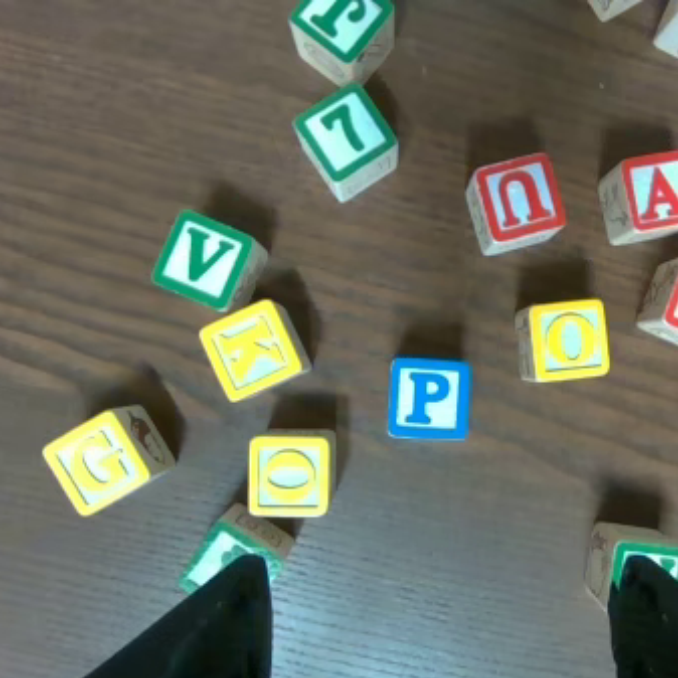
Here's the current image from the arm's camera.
Query: Verify: width of the green cube at pixel (212, 262) > 60 millimetres? Yes or no?
Result: no
Query: Is the yellow-topped end cube at pixel (292, 455) more than 64 millimetres wide, edge to edge? Yes or no?
Result: no
Query: How far away does the green cube at pixel (212, 262) sit from the point where this was shot?
Result: It's about 243 millimetres away.
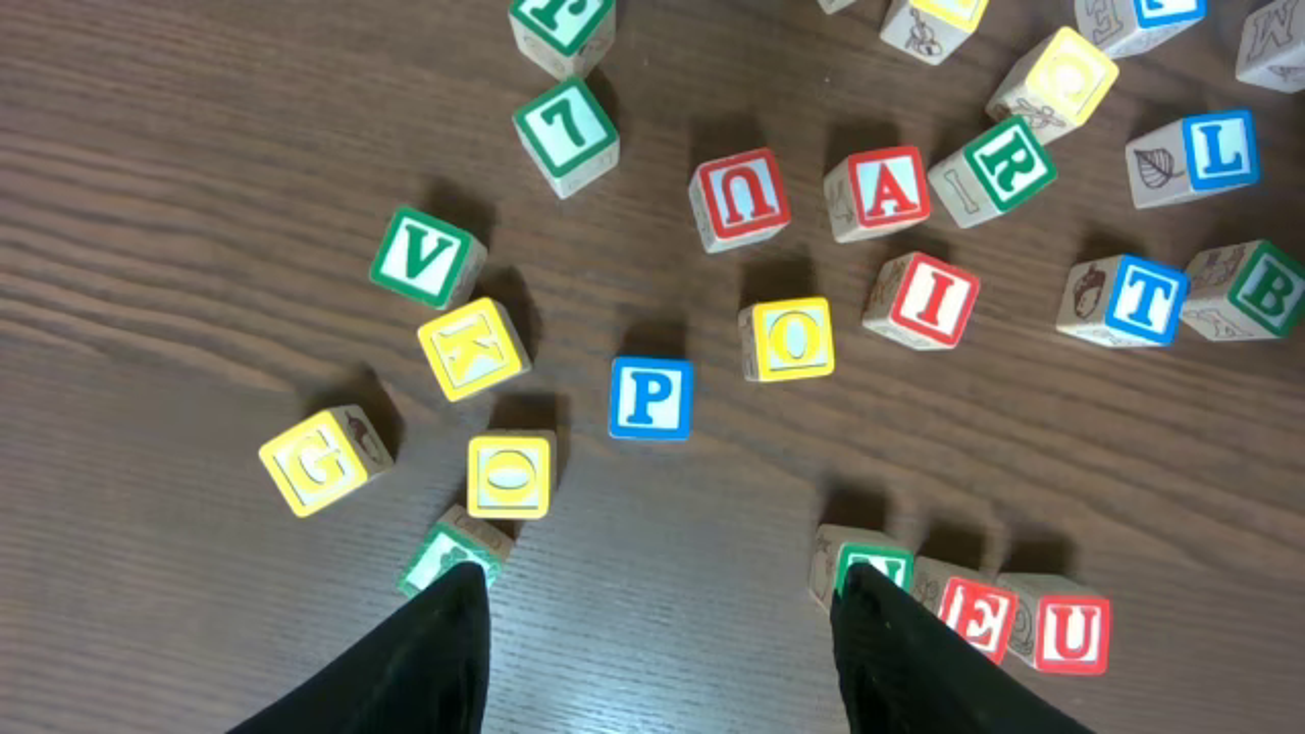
Query: How far away does the yellow-topped end cube at pixel (510, 457) sit from the point where this was shot?
Result: It's about 244 millimetres away.
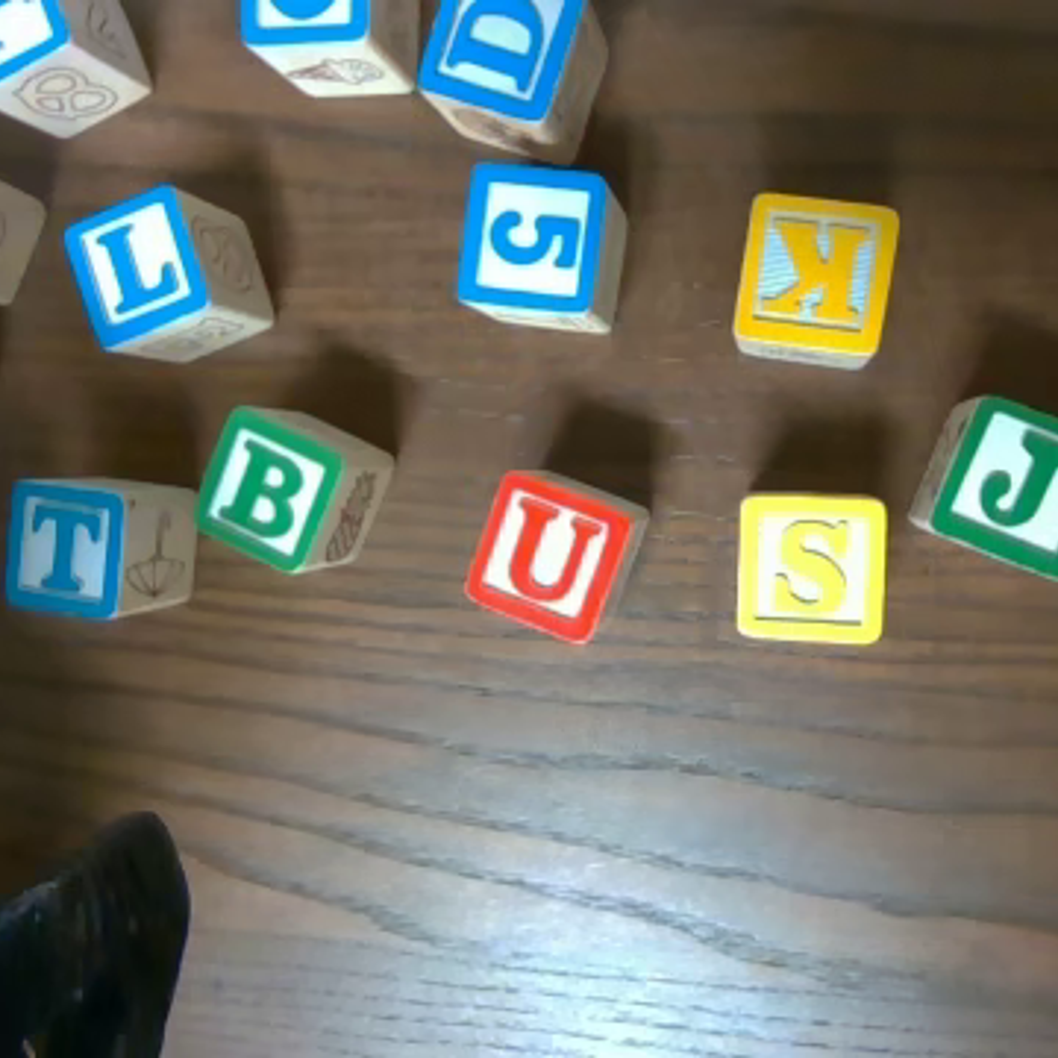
Query: How far away does the green-topped cube at pixel (1009, 501) sit from the point where this was shot?
Result: It's about 191 millimetres away.
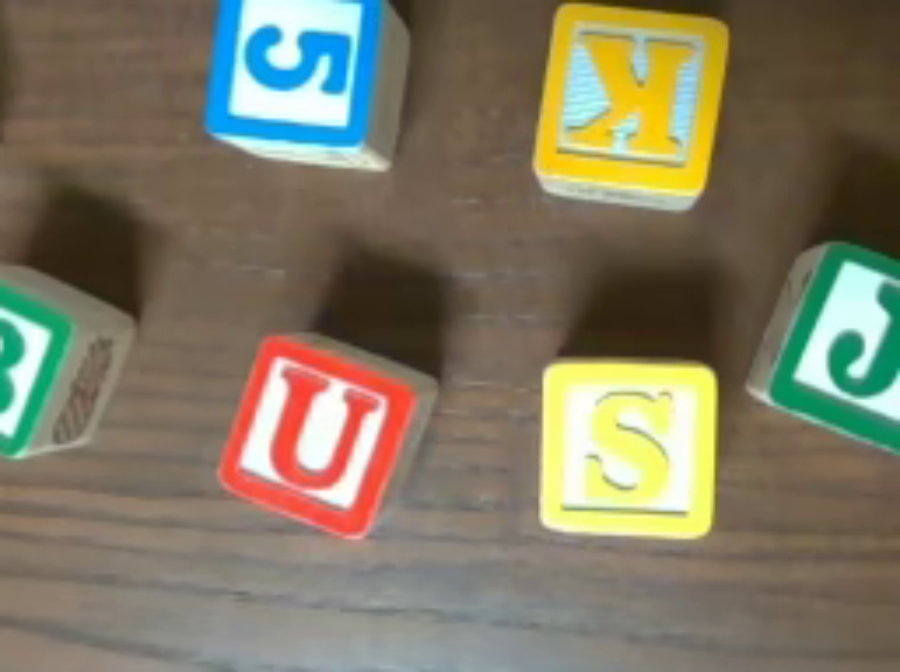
Query: How far away does the yellow cube at pixel (628, 467) sit from the point where this was shot?
Result: It's about 199 millimetres away.
